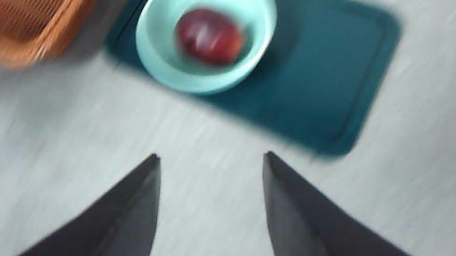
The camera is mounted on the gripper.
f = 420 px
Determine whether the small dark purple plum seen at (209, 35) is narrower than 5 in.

Yes

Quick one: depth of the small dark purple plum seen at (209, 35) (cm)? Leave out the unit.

36.9

